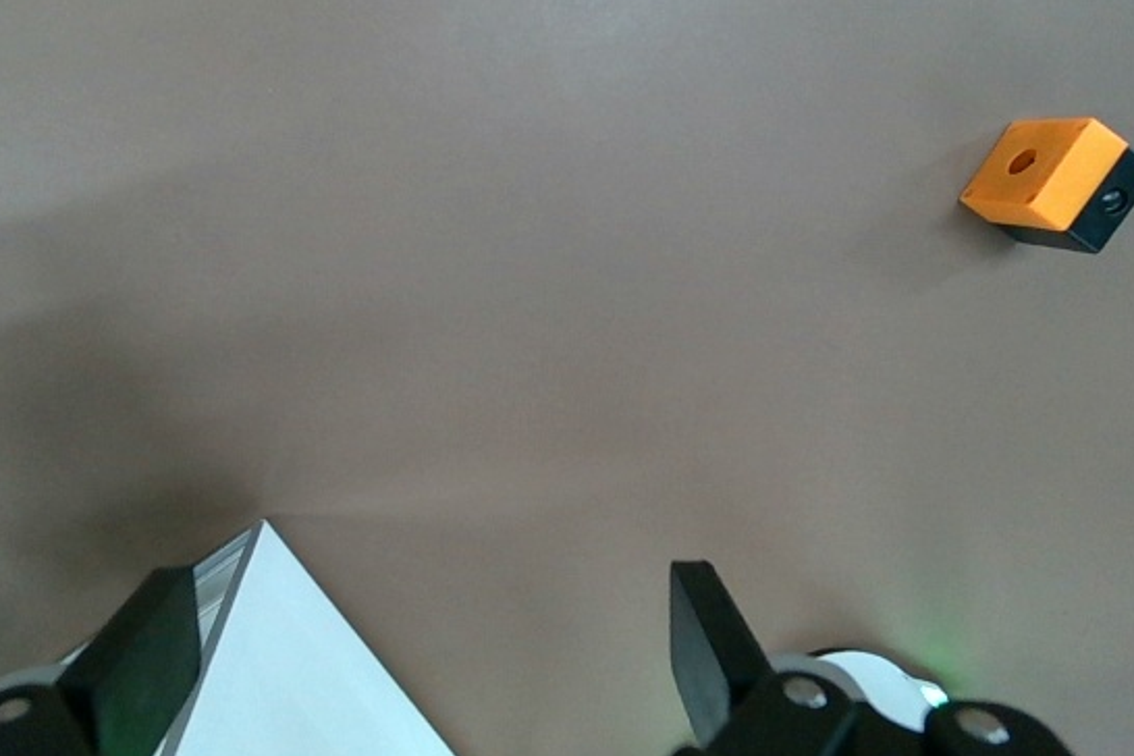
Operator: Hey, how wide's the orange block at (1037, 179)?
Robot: Roughly 7.8 cm.
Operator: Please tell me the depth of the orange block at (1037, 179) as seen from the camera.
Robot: Its depth is about 55.0 cm.
